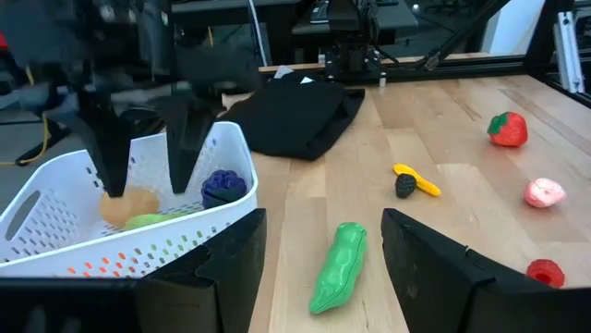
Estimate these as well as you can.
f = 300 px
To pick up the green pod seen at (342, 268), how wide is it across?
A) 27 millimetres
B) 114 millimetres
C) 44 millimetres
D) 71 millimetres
A

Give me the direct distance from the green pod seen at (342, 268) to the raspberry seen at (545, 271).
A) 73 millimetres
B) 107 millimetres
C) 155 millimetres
C

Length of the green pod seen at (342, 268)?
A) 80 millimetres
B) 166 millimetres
A

